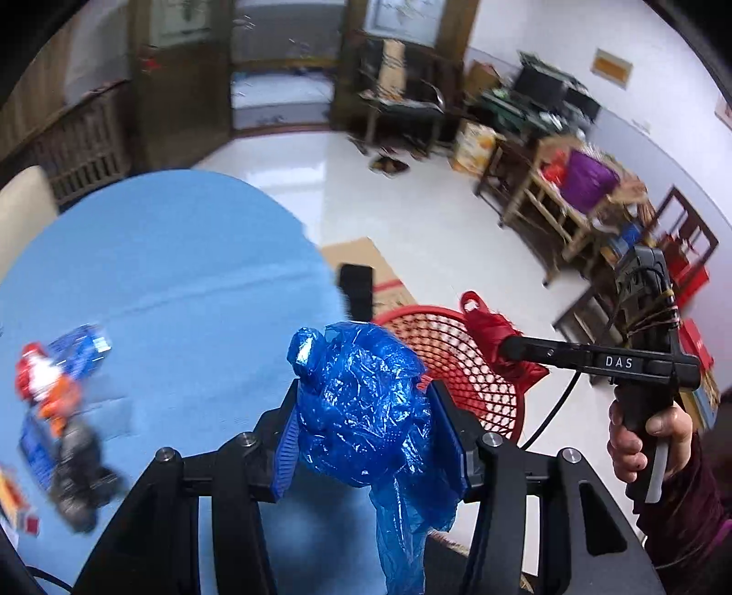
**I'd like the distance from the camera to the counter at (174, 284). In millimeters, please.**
277mm

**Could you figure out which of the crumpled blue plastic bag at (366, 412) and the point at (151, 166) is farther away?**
the point at (151, 166)

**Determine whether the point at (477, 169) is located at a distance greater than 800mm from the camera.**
yes

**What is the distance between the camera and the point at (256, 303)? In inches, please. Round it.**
11in

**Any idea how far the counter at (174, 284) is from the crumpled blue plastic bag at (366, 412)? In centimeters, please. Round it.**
30cm

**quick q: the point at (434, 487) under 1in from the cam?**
no

